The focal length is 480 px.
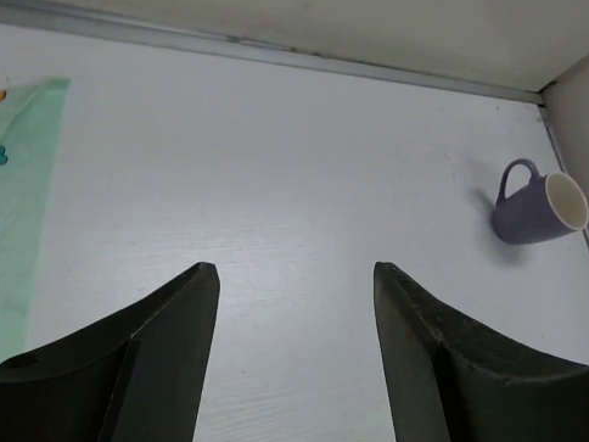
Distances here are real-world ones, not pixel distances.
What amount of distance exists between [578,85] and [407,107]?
1.266ft

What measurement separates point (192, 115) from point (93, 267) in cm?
19.7

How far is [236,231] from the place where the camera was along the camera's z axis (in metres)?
0.495

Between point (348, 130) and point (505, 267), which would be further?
point (505, 267)

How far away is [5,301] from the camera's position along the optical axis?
390 millimetres

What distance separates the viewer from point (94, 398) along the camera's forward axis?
68mm

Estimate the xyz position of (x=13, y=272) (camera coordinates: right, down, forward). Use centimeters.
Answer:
(-23.2, 4.2, 40.0)

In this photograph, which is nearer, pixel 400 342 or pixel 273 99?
pixel 400 342

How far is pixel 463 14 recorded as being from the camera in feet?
2.054

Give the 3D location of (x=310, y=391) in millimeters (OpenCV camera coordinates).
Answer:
(17, 169, 472)

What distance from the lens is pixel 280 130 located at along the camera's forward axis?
56.8cm

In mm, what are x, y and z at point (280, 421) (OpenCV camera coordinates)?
(-13, 190, 450)

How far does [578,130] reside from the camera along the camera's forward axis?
829 millimetres

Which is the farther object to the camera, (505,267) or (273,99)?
(505,267)

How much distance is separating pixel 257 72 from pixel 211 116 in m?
0.095

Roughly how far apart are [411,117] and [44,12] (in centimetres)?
46.8

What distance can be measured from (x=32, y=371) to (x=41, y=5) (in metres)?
0.537

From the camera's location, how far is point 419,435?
8.8 cm

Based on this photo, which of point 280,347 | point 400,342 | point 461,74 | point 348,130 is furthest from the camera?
point 461,74

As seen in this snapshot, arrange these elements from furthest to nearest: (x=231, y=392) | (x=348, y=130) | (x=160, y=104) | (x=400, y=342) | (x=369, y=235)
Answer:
1. (x=348, y=130)
2. (x=369, y=235)
3. (x=160, y=104)
4. (x=231, y=392)
5. (x=400, y=342)

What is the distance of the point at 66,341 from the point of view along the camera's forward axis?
87 millimetres

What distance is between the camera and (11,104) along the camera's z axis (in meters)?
0.445

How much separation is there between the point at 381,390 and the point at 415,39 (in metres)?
0.471
